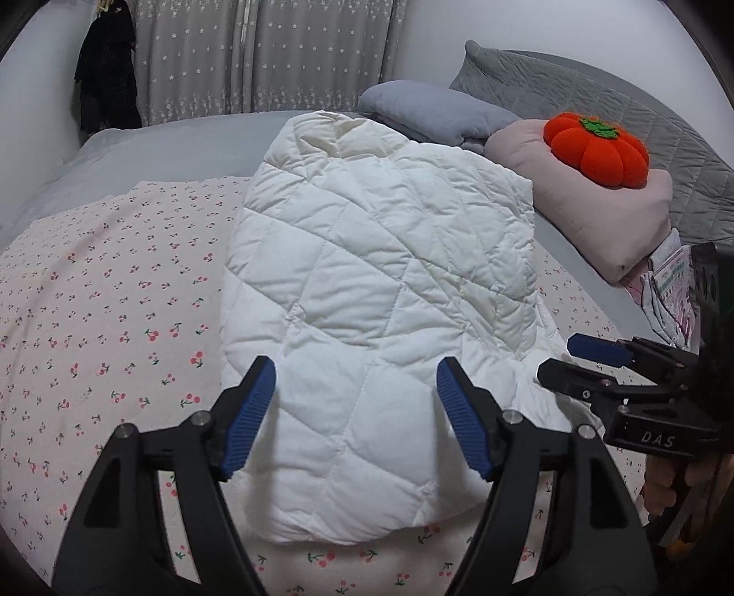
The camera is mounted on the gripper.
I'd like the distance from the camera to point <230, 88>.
1.599 m
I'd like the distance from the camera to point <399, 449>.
0.113 m
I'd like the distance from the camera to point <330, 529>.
0.098 m
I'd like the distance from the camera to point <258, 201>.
0.200 m
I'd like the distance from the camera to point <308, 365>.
0.138 m
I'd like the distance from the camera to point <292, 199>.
0.185 m
